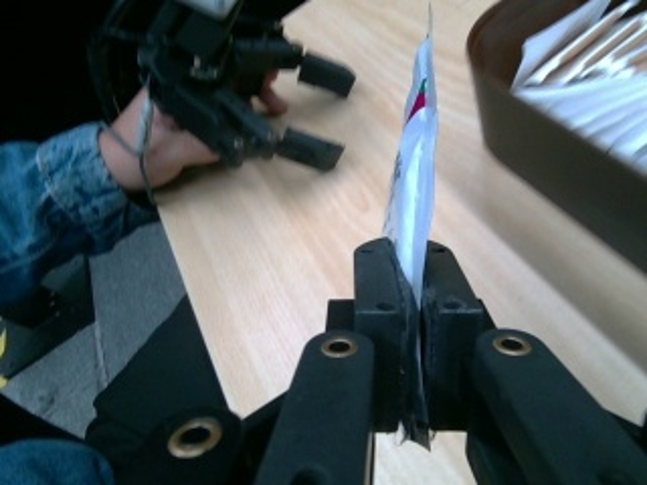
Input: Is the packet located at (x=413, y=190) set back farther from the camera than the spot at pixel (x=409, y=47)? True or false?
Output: False
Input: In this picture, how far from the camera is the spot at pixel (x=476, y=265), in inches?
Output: 8.8 in
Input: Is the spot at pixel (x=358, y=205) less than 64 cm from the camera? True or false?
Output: True
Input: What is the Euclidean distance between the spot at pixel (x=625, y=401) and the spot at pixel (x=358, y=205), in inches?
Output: 6.8 in
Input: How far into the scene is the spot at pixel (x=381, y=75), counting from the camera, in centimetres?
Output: 33.8 cm
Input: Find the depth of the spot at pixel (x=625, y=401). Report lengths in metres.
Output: 0.166 m
